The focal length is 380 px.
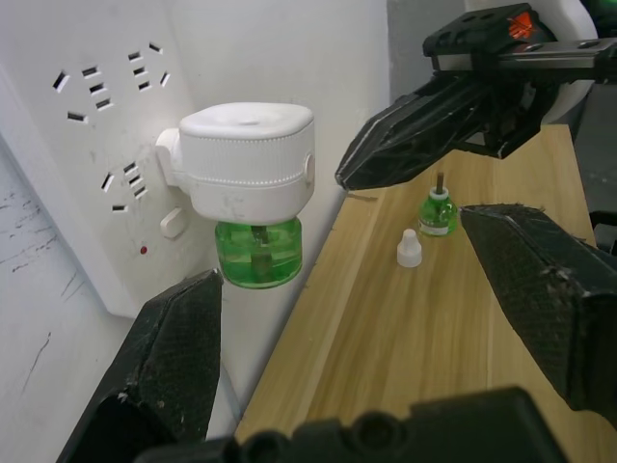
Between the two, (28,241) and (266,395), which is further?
(266,395)

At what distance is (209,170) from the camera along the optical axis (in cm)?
15.7

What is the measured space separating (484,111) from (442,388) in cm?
24.5

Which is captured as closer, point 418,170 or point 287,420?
point 418,170

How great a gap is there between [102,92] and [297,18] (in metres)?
0.250

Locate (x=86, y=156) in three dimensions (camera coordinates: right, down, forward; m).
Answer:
(-0.091, -0.030, 0.153)

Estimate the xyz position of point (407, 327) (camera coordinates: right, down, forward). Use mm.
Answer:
(93, 93, 364)

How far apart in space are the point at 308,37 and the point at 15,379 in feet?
1.186

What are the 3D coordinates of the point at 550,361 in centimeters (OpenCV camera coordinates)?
(4.6, 2.5, 7.2)

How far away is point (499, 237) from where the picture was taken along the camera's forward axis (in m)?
0.087

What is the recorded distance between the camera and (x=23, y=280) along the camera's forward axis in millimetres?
163

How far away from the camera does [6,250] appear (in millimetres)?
155

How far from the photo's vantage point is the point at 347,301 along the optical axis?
39.0 centimetres

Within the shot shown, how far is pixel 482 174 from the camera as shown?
54.1cm

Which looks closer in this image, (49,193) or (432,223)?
(49,193)

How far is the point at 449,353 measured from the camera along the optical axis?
340 mm

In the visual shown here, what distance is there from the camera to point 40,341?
0.577 ft

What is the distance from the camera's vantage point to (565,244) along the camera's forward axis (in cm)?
7.3

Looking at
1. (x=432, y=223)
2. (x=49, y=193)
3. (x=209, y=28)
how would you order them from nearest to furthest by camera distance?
1. (x=49, y=193)
2. (x=209, y=28)
3. (x=432, y=223)

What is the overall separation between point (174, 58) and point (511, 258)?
172mm

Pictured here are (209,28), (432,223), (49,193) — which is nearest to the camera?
(49,193)

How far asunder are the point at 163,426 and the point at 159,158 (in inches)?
5.80

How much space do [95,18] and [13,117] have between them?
48 mm
